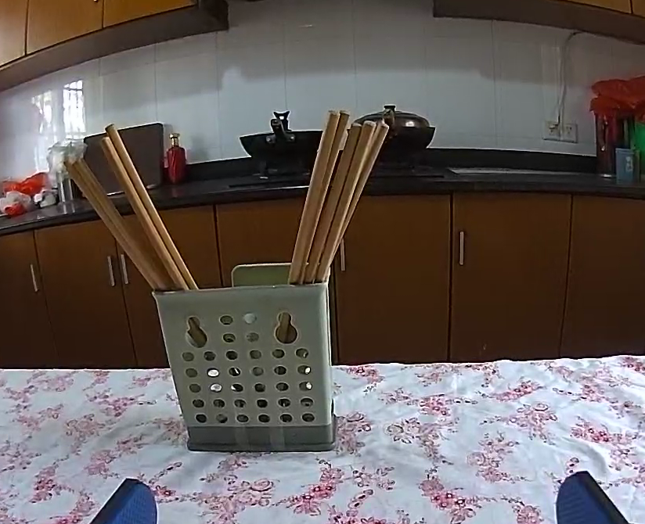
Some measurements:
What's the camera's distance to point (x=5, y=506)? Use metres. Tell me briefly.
The camera is separated from point (x=5, y=506) by 0.29 m.

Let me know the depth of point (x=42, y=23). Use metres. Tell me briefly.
Measured from the camera, point (x=42, y=23) is 1.62 m away.

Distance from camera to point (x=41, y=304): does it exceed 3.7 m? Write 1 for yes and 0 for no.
0

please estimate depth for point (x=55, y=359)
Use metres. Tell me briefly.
Judging by eye, point (x=55, y=359) is 1.72 m from the camera.

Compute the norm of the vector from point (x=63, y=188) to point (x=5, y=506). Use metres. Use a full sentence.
A string stretched from point (x=63, y=188) to point (x=5, y=506) would measure 2.07 m.

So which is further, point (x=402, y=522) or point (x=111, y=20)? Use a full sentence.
When point (x=402, y=522) and point (x=111, y=20) are compared by camera distance, the farther is point (x=111, y=20).

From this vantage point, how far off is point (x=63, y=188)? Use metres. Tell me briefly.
Point (x=63, y=188) appears at a camera distance of 2.04 m.

